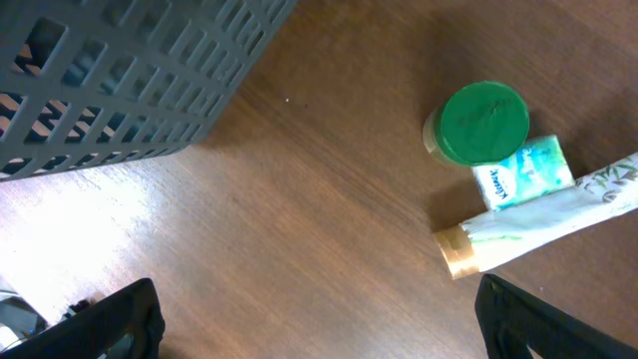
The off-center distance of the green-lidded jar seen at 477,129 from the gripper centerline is 12.2 centimeters to the right.
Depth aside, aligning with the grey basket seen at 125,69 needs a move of 11.0 centimeters to the left and 4.9 centimeters up.
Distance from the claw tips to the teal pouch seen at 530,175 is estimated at 28.3 centimeters.
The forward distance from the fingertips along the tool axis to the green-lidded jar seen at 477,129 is 17.3 centimeters.
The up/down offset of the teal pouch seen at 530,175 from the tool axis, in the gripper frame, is 5.4 centimeters down.
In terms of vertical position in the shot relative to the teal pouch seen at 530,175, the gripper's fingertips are further down.
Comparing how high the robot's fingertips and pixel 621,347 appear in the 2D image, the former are higher.
